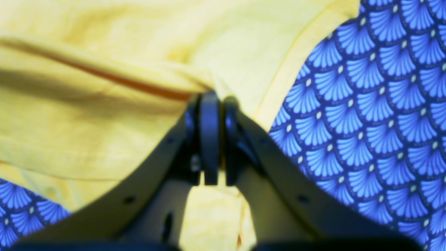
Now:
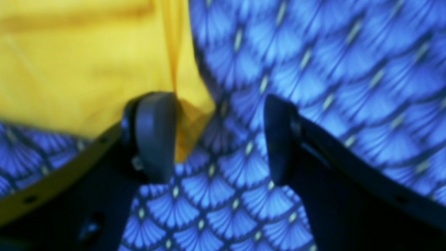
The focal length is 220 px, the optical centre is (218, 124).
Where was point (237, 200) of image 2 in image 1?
out of view
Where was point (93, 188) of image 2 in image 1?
on the gripper
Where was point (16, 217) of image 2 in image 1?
on the gripper
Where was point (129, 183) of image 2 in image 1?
on the gripper
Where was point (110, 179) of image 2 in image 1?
on the gripper
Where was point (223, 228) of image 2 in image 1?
out of view
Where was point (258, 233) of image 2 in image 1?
out of view
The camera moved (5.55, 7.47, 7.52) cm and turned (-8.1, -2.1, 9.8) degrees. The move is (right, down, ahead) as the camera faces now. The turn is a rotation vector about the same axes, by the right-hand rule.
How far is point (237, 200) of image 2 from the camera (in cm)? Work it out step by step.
Match in image 1: out of view, so can't triangulate
Estimated depth ≈ 14.1 cm
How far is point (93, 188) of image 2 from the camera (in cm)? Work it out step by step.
Match in image 1: it moves with the camera, so can't triangulate
Estimated depth ≈ 6.6 cm
